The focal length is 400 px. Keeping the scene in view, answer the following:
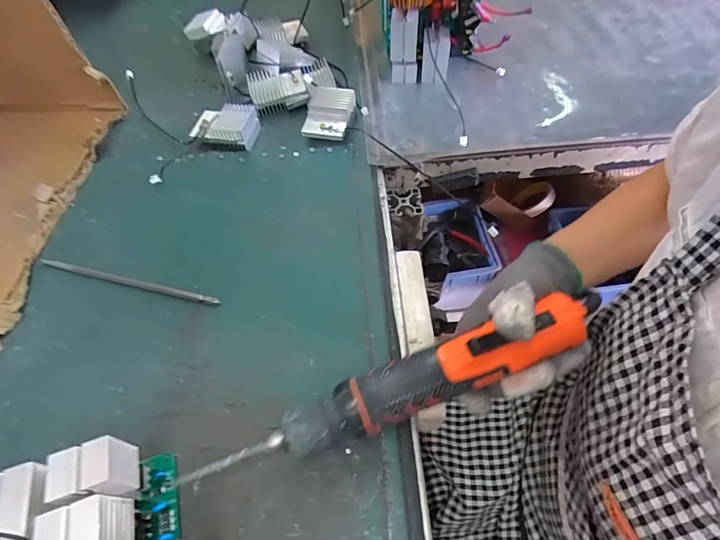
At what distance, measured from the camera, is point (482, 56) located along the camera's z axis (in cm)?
52.5

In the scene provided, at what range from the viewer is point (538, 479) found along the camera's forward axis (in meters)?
0.407

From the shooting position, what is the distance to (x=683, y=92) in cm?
50.6

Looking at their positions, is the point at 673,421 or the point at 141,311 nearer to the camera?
the point at 673,421

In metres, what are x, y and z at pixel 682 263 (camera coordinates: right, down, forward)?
(0.201, -0.004, 0.244)

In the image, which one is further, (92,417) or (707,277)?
(92,417)

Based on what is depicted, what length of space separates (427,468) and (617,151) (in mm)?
427

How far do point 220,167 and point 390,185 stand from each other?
19.1 cm

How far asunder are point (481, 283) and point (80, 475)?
0.720 m

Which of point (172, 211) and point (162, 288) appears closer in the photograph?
point (162, 288)

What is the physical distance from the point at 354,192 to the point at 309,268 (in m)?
0.108

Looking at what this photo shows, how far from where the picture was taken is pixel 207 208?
0.422 meters

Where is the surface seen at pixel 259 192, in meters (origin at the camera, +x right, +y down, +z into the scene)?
(-0.105, -0.082, 0.429)

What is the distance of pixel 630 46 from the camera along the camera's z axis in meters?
0.571

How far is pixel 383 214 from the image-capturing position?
419 mm

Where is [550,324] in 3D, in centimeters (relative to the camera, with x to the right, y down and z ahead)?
(13.3, 3.8, 27.7)

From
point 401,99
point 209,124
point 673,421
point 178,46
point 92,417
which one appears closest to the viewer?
point 673,421

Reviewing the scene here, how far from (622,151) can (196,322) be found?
0.497 m

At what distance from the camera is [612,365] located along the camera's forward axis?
28.1 cm

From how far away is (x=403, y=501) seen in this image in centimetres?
27.4

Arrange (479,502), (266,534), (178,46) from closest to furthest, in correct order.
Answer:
(266,534), (479,502), (178,46)

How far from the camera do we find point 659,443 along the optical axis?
212mm

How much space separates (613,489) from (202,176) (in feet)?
1.493
